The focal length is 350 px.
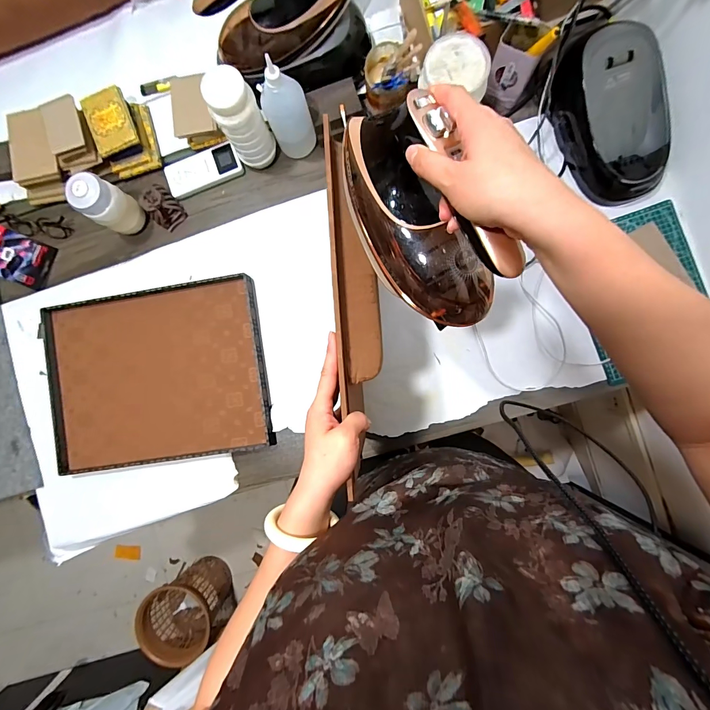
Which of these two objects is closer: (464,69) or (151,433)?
(464,69)

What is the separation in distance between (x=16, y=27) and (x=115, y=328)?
26.69 inches

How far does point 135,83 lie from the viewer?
29.97 inches

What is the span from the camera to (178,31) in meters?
0.75

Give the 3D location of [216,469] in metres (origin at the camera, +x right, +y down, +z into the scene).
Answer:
(-0.285, 0.236, 0.711)

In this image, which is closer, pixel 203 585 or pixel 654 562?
pixel 654 562

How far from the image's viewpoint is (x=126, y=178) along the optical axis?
738 mm

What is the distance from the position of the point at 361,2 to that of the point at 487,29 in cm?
30.6

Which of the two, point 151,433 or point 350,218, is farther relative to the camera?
point 151,433

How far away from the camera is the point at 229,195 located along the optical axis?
73.7 cm

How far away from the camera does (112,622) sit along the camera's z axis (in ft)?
4.90

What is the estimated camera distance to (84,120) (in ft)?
2.29

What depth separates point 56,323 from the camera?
0.73 meters

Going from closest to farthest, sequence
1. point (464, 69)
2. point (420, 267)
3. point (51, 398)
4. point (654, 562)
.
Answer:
point (654, 562) < point (420, 267) < point (464, 69) < point (51, 398)

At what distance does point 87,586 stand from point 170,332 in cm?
152.6

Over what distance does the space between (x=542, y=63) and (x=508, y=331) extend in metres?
0.51

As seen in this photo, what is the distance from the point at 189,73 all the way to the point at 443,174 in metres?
0.81

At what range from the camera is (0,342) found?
2.465 ft

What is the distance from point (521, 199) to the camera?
234 millimetres

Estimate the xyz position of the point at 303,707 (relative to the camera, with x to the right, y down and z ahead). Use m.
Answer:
(-0.026, 0.179, 0.175)

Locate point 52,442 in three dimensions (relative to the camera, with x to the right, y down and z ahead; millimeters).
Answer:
(-641, 184, 733)

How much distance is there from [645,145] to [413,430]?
0.68 m

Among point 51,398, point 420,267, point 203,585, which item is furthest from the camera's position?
point 203,585
